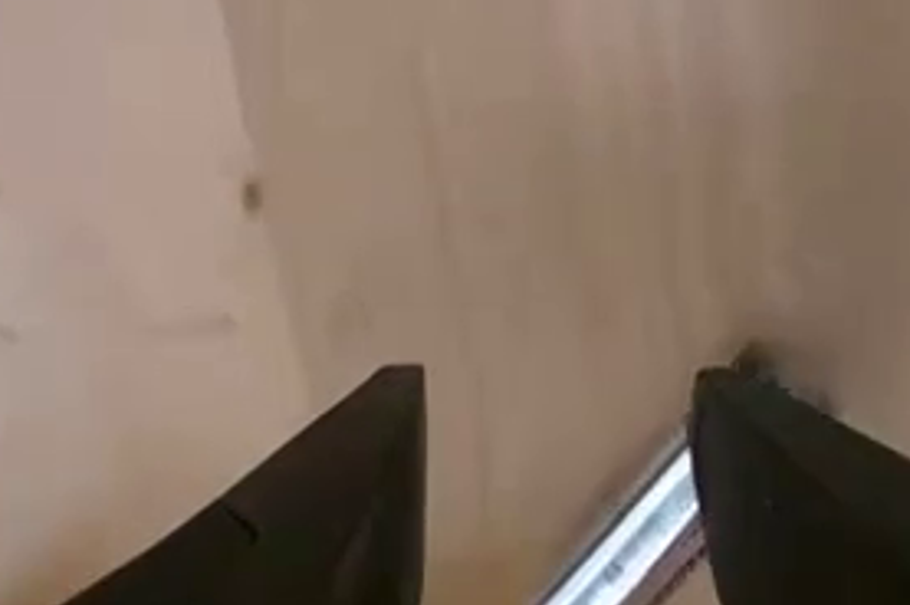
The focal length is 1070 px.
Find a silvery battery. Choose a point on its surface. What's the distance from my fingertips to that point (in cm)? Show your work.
Where the fingertips would meet: at (583, 414), depth: about 11.0 cm
Silvery battery: at (619, 563), depth: about 14.4 cm
Ahead = object depth - fingertip depth = 14.4 - 11.0 = 3.4 cm
Right of the fingertips: about 0.8 cm
Down from the fingertips: about 2.6 cm
Straight-line distance = sqrt(ahead^2 + right^2 + down^2) = sqrt(3.4^2 + 0.8^2 + 2.6^2) = 4.4 cm
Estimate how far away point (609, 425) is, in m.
0.141
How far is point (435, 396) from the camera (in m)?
0.148
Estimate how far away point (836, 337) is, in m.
0.129
